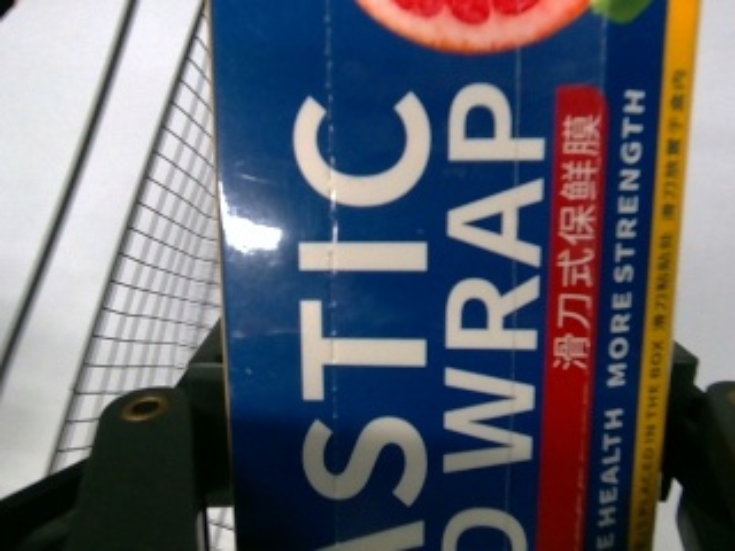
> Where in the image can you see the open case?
Not in the image
